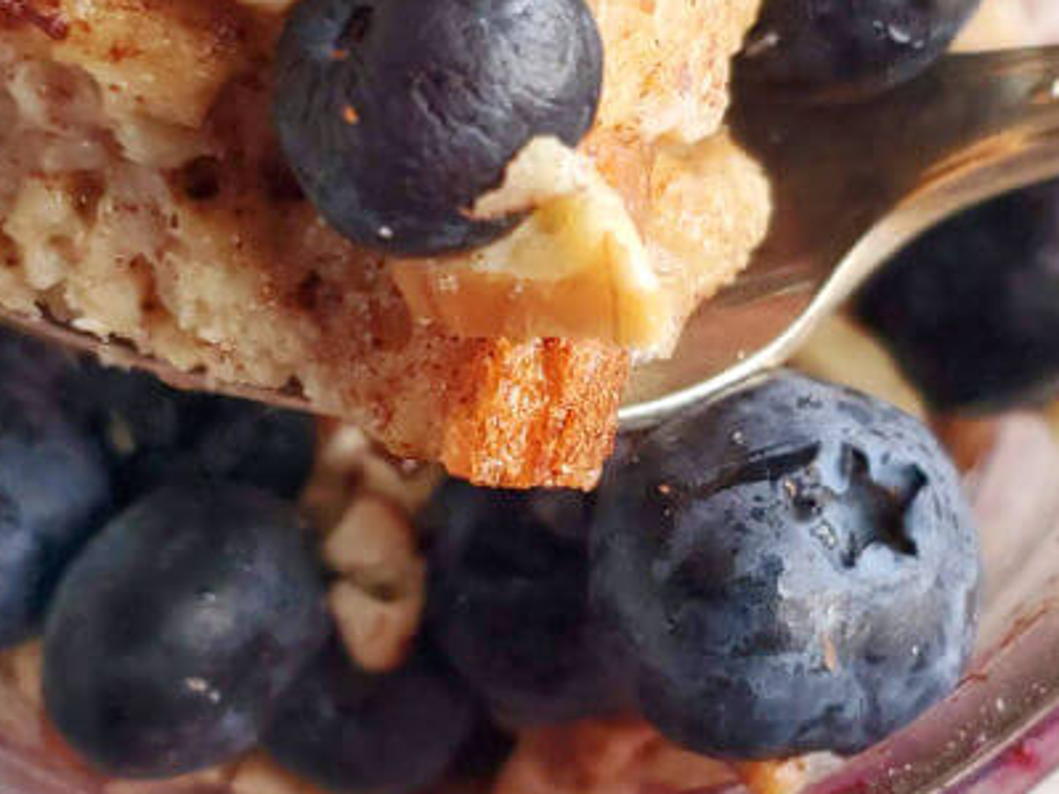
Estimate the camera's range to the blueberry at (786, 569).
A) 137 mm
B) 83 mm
A)
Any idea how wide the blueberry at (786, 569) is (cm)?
1.6 cm
